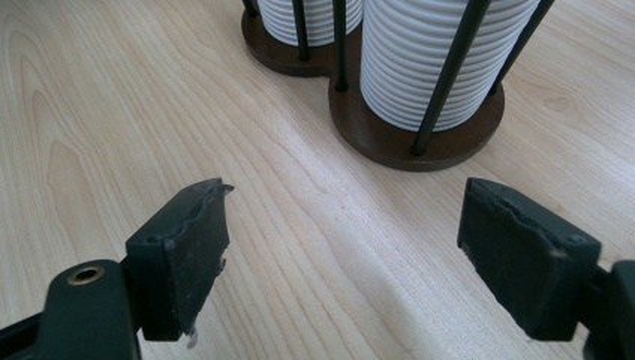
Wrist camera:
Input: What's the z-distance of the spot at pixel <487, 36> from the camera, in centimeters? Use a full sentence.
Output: The spot at pixel <487, 36> lies at roughly 13.5 cm from the camera.
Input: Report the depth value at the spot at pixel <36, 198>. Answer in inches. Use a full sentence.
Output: The range from the camera to the spot at pixel <36, 198> is 8.1 in.
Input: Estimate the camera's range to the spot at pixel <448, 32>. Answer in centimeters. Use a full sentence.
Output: The estimated depth of the spot at pixel <448, 32> from the camera is 13.1 cm.
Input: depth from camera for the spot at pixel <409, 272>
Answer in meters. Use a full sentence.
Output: Looking through the camera, the spot at pixel <409, 272> is about 0.166 m away.
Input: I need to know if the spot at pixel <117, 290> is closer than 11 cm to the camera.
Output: yes
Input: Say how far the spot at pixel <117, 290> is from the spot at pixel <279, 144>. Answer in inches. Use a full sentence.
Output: The 3D distance between the spot at pixel <117, 290> and the spot at pixel <279, 144> comes to 6.2 in.
